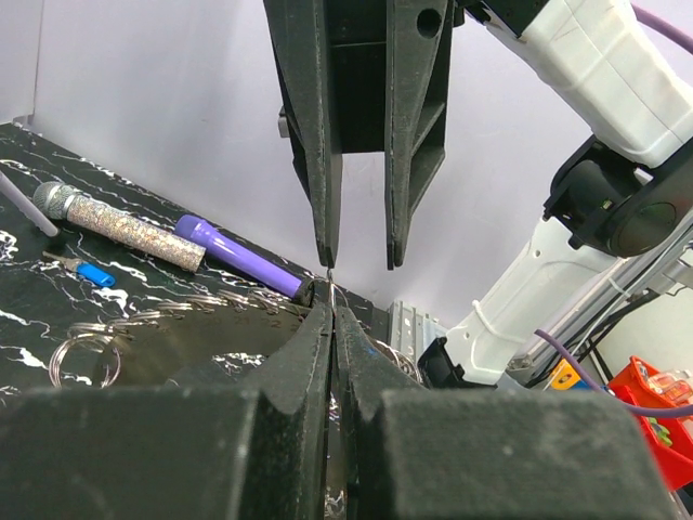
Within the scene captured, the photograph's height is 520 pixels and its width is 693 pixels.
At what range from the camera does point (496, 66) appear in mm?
599

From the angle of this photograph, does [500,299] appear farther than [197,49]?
No

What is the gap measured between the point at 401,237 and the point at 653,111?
0.290 m

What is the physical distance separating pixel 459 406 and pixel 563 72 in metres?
0.319

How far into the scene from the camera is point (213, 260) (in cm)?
66.8

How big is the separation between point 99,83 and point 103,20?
0.099m

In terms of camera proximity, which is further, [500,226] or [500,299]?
[500,226]

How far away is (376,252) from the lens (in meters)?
0.772

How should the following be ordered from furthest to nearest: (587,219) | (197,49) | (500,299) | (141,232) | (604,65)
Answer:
(197,49)
(141,232)
(500,299)
(587,219)
(604,65)

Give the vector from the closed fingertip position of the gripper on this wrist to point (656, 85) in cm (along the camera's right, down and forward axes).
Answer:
(23.0, -14.6, 15.1)

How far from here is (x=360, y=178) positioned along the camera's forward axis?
704mm

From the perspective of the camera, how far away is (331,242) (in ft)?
0.483

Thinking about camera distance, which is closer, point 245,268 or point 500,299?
point 500,299

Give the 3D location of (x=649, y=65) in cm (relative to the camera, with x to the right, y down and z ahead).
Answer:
(21.6, -13.7, 29.1)

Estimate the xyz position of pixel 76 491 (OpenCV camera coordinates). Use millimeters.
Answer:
(-18, 16, 29)

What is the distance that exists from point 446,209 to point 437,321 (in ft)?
0.780

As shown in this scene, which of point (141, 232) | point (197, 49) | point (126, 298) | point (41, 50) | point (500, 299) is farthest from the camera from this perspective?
point (41, 50)

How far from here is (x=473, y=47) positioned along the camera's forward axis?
0.592 metres

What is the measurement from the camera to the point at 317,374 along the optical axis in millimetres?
92

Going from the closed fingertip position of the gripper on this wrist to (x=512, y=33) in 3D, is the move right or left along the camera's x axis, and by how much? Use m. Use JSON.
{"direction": "right", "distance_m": 0.108}

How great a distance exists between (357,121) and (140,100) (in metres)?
0.646

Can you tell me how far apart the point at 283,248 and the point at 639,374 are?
2.397 m

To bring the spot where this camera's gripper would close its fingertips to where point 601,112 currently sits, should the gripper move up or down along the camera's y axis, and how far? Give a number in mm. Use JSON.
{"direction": "up", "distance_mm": 129}

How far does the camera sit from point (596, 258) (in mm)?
388

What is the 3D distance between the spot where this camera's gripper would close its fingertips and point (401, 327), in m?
0.632

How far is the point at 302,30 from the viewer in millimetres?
147

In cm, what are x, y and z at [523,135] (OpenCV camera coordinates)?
(28.0, -19.3, 63.8)
